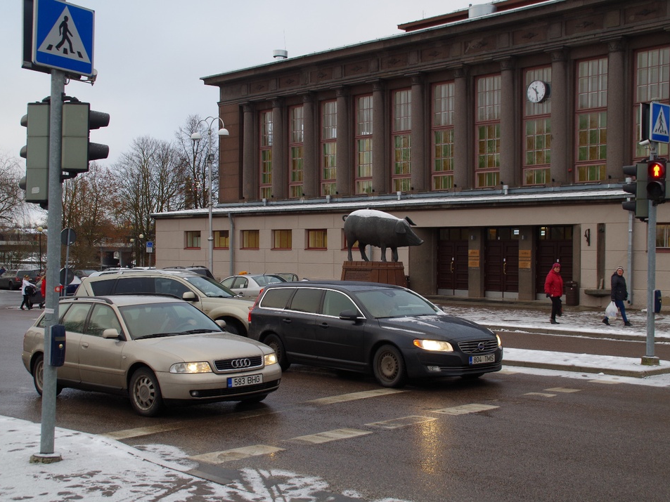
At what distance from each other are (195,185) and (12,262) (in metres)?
21.0

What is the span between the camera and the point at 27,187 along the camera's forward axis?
22.7 feet

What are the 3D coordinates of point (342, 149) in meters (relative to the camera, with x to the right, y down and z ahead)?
(0.39, -5.68, 43.85)

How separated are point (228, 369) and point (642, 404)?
554cm

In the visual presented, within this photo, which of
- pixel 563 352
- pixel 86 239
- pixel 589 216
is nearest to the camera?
pixel 563 352

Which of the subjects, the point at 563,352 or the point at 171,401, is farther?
the point at 563,352

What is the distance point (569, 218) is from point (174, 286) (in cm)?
1907

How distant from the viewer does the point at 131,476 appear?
651 centimetres

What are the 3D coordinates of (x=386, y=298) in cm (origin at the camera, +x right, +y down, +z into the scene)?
(87, 80, 1333)

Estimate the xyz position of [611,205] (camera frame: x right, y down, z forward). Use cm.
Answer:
(1054, -174, 2991)

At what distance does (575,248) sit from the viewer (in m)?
31.1

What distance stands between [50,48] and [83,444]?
373 cm

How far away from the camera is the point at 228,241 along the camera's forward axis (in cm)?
4519

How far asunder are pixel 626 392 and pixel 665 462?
172 inches

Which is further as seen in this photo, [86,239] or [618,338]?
[86,239]

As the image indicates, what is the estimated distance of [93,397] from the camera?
1146cm

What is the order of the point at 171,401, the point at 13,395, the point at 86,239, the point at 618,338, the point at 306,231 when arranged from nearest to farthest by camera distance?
the point at 171,401 → the point at 13,395 → the point at 618,338 → the point at 306,231 → the point at 86,239

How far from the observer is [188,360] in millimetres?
9515

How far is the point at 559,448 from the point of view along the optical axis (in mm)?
7901

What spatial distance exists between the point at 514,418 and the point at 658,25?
1105 inches

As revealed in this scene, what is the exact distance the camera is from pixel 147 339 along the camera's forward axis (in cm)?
1020

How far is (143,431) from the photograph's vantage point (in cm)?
888

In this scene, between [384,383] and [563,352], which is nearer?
[384,383]
